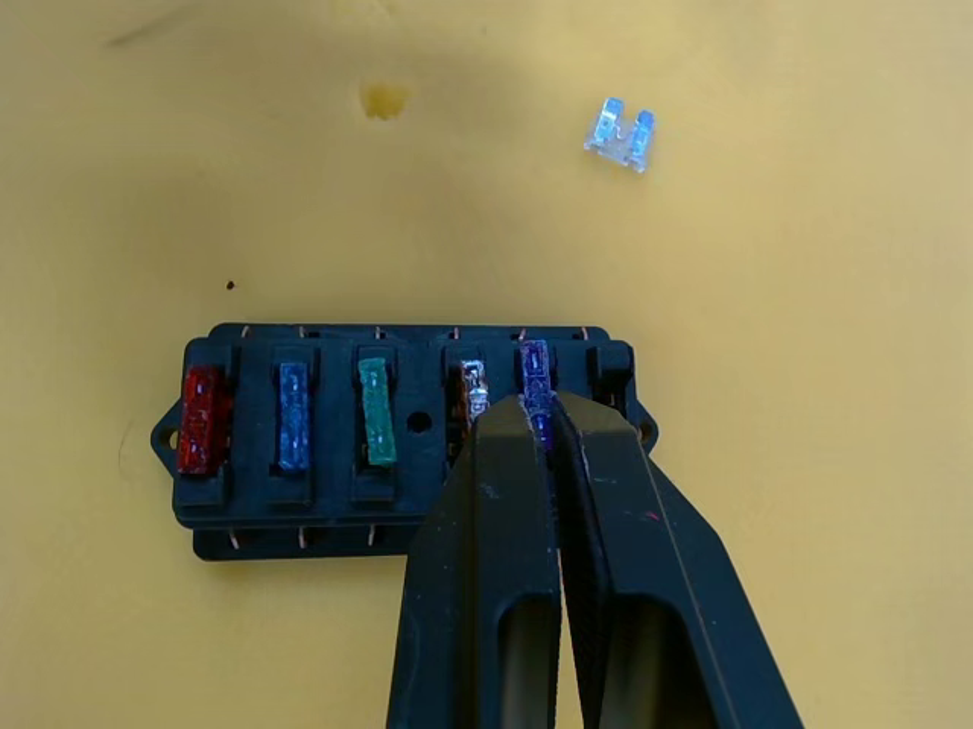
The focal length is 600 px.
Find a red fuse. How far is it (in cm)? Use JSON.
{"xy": [204, 388], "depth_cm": 10.3}
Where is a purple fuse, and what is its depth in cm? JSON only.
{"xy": [535, 363], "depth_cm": 11.9}
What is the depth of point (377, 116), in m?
0.158
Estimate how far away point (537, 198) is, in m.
0.159
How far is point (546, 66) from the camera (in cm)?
16.9
